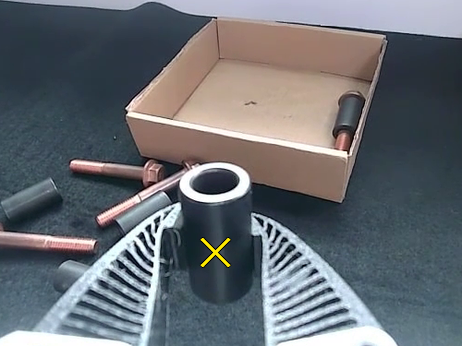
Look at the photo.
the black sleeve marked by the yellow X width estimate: 0.020 meters
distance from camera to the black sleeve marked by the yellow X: 0.116 meters
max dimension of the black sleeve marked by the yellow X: 0.042 meters
